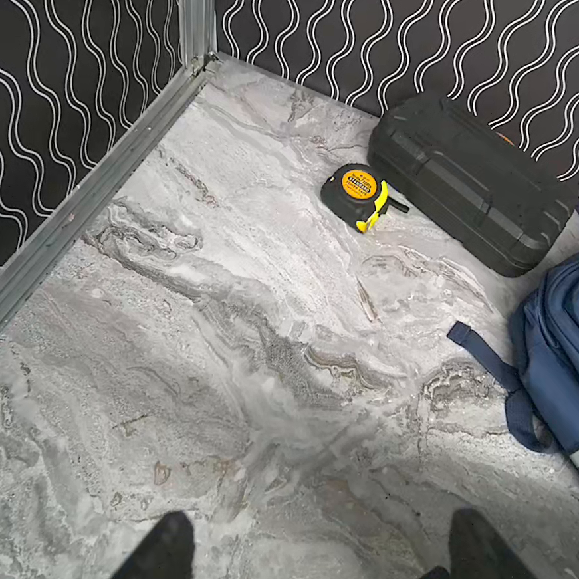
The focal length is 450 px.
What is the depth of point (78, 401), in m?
0.366
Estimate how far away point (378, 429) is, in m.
0.410
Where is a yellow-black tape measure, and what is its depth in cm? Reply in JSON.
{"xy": [353, 192], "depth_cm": 53.2}
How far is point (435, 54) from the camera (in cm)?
60.8
